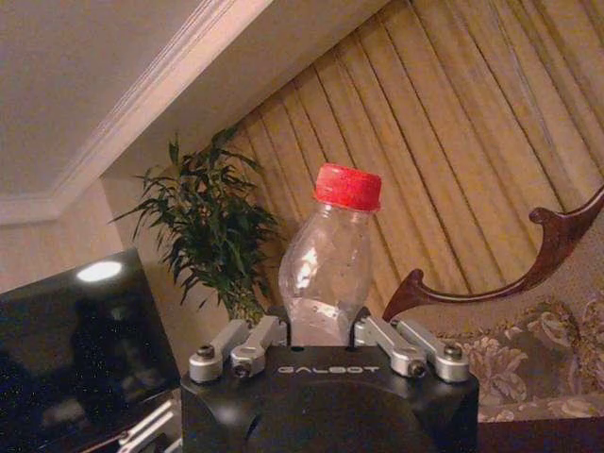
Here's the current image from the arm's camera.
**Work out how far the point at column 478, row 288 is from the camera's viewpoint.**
Around 2.07 meters

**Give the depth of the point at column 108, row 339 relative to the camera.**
Around 2.20 meters

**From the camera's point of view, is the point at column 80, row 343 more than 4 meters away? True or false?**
False

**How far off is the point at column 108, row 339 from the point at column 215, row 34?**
Around 1.84 meters

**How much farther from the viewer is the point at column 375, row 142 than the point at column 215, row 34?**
Around 0.40 meters

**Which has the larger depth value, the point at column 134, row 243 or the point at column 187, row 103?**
The point at column 134, row 243

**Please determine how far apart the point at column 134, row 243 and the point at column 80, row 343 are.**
Around 0.81 meters

